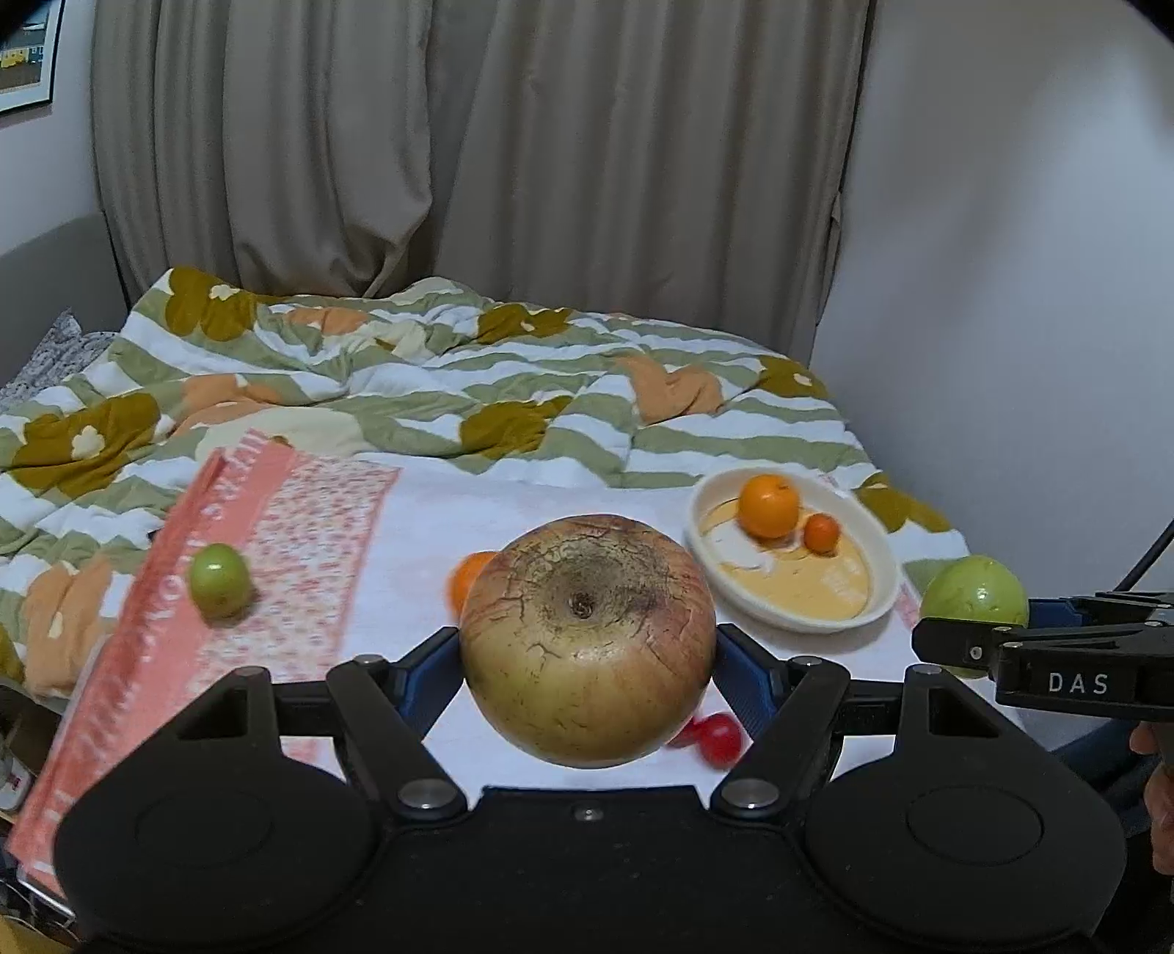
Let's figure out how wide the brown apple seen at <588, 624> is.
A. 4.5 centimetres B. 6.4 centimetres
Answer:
B.
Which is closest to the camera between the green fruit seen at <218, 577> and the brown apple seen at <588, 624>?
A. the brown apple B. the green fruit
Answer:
A.
